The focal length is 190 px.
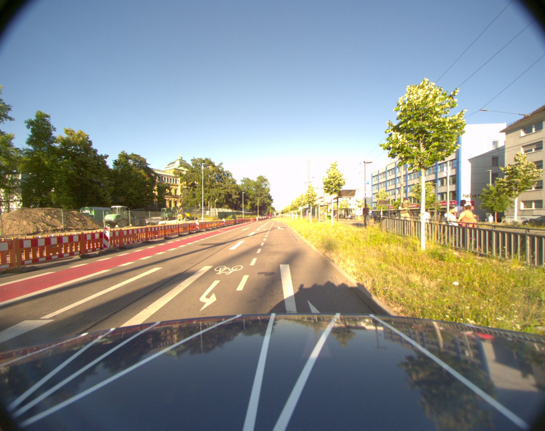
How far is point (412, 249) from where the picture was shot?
258 inches

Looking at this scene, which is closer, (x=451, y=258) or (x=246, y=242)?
(x=451, y=258)

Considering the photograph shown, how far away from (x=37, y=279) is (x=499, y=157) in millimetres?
63087

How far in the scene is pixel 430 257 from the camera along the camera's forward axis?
220 inches

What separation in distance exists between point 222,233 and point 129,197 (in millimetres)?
35247

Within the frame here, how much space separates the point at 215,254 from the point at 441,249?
8.12 metres

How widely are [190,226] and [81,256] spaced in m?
11.2

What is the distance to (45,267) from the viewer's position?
7338mm

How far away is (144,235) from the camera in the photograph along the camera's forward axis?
1265 centimetres

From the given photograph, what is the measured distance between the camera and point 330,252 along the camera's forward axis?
24.5 ft

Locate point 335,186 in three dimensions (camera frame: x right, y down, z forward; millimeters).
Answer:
(4885, -2480, 15128)

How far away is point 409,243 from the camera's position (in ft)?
25.7

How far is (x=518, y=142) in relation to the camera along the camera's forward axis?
29.2m

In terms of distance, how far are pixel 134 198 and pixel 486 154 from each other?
243 feet

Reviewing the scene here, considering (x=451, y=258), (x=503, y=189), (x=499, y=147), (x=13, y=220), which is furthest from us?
(x=499, y=147)

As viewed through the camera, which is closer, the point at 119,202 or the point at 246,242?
the point at 246,242

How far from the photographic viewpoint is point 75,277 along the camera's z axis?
19.4 ft

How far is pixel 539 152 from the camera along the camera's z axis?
88.4ft

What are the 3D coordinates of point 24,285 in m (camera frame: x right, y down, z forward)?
(-6.84, 1.87, 5.26)

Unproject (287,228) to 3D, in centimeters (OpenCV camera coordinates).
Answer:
(174, 127, 2343)

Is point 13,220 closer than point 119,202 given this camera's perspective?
Yes

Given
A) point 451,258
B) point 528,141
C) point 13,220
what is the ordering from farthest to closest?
1. point 528,141
2. point 13,220
3. point 451,258

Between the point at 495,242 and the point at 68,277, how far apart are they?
40.2 ft
